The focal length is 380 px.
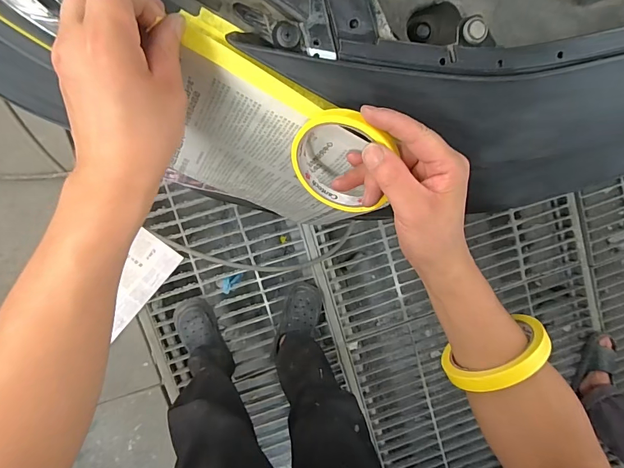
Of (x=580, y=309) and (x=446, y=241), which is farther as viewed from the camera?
(x=580, y=309)

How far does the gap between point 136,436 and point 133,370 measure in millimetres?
228

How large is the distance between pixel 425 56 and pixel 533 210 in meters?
1.36

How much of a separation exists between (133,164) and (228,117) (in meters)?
0.12

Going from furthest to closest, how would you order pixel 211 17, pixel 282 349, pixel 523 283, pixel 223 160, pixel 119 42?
pixel 523 283
pixel 282 349
pixel 223 160
pixel 211 17
pixel 119 42

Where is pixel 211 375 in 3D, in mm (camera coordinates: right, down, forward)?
(-261, 365, 996)

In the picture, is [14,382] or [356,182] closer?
[14,382]

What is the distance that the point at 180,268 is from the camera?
118.2 cm

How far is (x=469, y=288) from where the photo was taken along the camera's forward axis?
323 mm

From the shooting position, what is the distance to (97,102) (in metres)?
0.23

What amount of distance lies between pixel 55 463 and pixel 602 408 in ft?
4.84

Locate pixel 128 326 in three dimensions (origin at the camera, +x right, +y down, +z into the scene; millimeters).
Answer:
(-557, 280, 1169)

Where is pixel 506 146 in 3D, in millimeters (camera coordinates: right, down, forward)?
(174, -78, 345)

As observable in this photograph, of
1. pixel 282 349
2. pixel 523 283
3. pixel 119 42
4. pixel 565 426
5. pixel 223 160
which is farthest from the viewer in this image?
pixel 523 283

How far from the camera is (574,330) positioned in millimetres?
1433

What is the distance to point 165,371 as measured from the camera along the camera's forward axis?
121.6 cm

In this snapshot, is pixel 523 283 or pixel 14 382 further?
pixel 523 283

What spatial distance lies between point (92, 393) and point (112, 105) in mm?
201

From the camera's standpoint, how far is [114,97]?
22.5cm

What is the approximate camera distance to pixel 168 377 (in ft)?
4.01

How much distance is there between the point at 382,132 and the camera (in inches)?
11.42

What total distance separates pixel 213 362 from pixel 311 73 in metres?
0.91

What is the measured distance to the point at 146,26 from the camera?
253 millimetres
